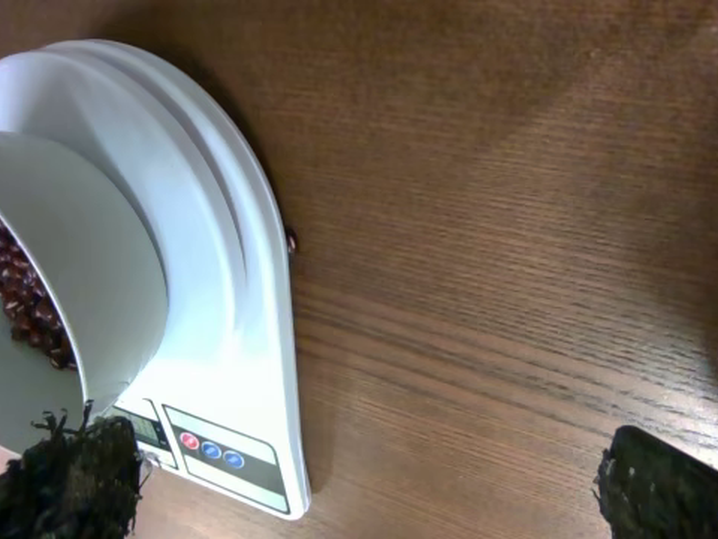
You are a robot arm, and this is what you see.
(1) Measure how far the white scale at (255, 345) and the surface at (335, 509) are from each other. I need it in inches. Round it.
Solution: 5 in
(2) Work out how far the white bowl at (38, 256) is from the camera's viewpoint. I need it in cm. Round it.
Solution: 13 cm
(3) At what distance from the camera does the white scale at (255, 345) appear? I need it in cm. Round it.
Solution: 20 cm
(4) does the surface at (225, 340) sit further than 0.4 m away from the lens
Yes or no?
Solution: No
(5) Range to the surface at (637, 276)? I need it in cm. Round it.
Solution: 15 cm
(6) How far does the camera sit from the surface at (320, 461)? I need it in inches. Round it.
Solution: 10 in
